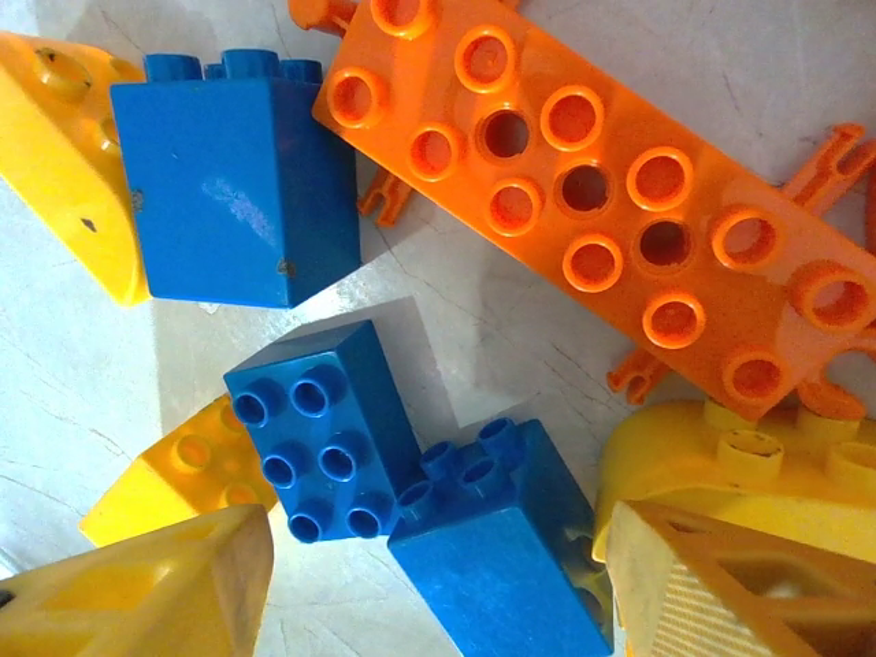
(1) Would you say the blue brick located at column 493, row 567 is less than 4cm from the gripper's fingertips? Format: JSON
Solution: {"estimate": true}
